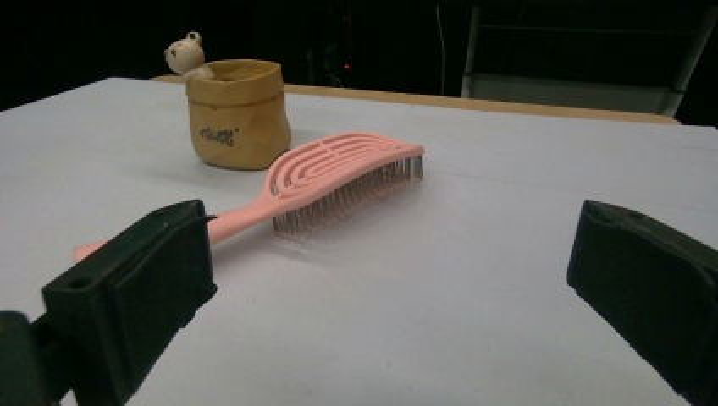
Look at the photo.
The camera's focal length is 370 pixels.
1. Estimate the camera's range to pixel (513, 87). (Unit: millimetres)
About 1573 millimetres
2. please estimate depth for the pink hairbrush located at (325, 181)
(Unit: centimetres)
About 22.0 centimetres
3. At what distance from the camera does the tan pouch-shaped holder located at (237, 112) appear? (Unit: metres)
About 0.280 metres
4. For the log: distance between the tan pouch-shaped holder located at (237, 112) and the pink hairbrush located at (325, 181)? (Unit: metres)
About 0.110 metres
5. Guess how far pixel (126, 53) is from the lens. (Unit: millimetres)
About 1247 millimetres
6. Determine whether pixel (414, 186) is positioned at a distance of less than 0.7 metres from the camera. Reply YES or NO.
YES
